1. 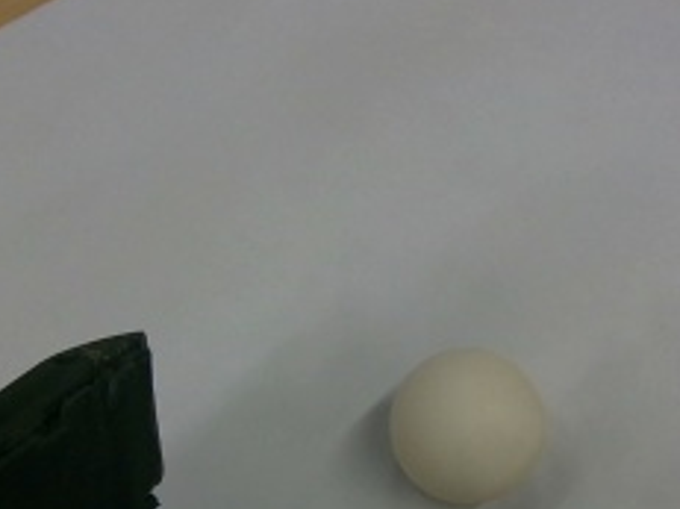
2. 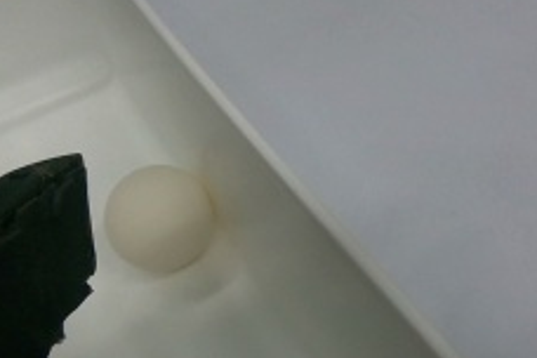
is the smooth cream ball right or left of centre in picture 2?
left

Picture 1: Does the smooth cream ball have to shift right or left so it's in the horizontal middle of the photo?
left

